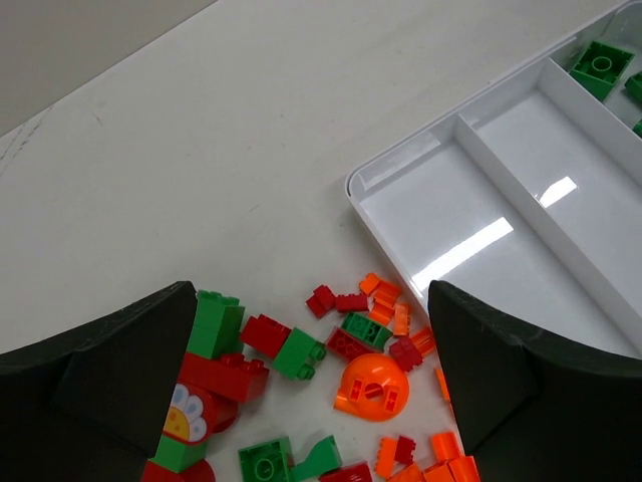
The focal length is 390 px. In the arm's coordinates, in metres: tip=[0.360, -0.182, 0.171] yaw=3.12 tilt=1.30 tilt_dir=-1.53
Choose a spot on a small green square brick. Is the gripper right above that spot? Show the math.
Small green square brick: at (373, 333)
Spot straight below the gripper: (360, 347)
Error right in the picture ≈ 0.010 m
Error up in the picture ≈ 0.008 m
Picture right, in the arm's axes = (cos(yaw), sin(yaw)) = (cos(3.12), sin(3.12)) = (-1.000, 0.022)
Picture up, in the arm's axes = (-sin(yaw), cos(yaw)) = (-0.022, -1.000)
Move = error right × picture right + error up × picture up = 0.010 × (-1.000, 0.022) + 0.008 × (-0.022, -1.000) = (-0.010, -0.008) m
Target = tip + move = (0.360, -0.182) + (-0.010, -0.008) = (0.350, -0.190) m
Length of the move = √((-0.010)² + (-0.008)²) = 0.013 m
Lined up (within 0.02 m)? 0.013 < 0.02, so yes
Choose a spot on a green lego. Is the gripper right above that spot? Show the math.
Green lego: at (603, 62)
Spot straight below the gripper: (360, 347)
Error right in the picture ≈ 0.198 m
Error up in the picture ≈ 0.200 m
Picture right, in the arm's axes = (cos(yaw), sin(yaw)) = (cos(3.12), sin(3.12)) = (-1.000, 0.022)
Picture up, in the arm's axes = (-sin(yaw), cos(yaw)) = (-0.022, -1.000)
Move = error right × picture right + error up × picture up = 0.198 × (-1.000, 0.022) + 0.200 × (-0.022, -1.000) = (-0.202, -0.196) m
Target = tip + move = (0.360, -0.182) + (-0.202, -0.196) = (0.158, -0.378) m
Length of the move = √((-0.202)² + (-0.196)²) = 0.281 m
Lined up (within 0.02 m)? 0.281 ≥ 0.02, so no
